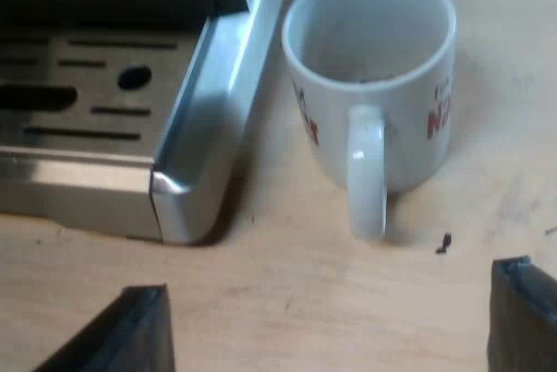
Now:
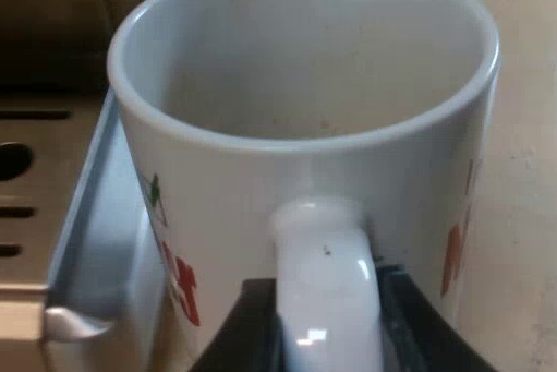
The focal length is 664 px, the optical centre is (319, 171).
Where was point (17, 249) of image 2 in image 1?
[138, 136]
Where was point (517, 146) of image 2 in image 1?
[522, 72]
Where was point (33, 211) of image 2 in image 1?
[149, 111]
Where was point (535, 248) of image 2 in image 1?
[514, 153]
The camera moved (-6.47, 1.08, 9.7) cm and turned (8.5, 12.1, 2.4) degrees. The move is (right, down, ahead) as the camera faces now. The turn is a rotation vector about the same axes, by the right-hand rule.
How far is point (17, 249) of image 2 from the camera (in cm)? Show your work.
Match in image 1: (138, 136)
Lens distortion: small
Corrected for the turn = (138, 136) rotated by (-8.5, -12.1, -2.4) degrees = (-25, 248)
Shift in x = -25 - 17 = -42 px
Pixels from centre = -25 - 319 = -344 px
Depth = (focal length * move right - pixels from centre * move ahead) / shift = (664 * (-6.47) - (-344) * 9.7) / (-42) = (-4296.08 - (-3336.8)) / (-42) = -959.28 / (-42) = 22.8 cm
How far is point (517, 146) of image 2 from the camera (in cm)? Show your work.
Match in image 1: (522, 72)
Lens distortion: small
Corrected for the turn = (522, 72) rotated by (-8.5, -12.1, -2.4) degrees = (372, 168)
Shift in x = 372 - 517 = -145 px
Pixels from centre = 372 - 319 = 53 px
Depth = (focal length * move right - pixels from centre * move ahead) / shift = (664 * (-6.47) - 53 * 9.7) / (-145) = (-4296.08 - 514.1) / (-145) = -4810.18 / (-145) = 33.2 cm
